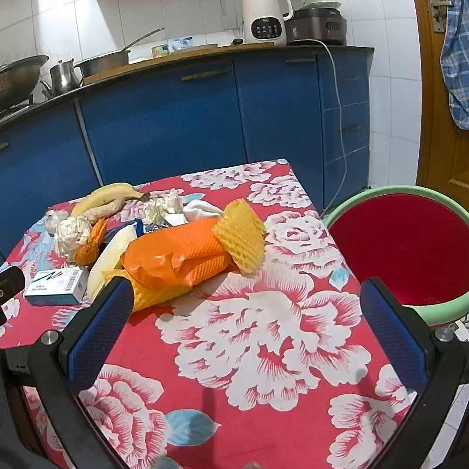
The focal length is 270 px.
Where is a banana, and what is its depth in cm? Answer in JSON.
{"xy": [109, 193], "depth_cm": 46.4}
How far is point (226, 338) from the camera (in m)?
0.204
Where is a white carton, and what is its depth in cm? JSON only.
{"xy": [55, 287], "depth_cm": 24.9}
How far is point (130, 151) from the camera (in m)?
0.671
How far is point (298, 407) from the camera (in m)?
0.142
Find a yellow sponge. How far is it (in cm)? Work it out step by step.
Position in the image: (240, 230)
Edges: (224, 209), (262, 261)
Size in the image = √((262 - 224)² + (261 - 209)²) = 64 px
True size ≈ 6.8 cm
Distance = focal length × true size / size in the image = 270 × 6.8 / 64 = 28.7 cm
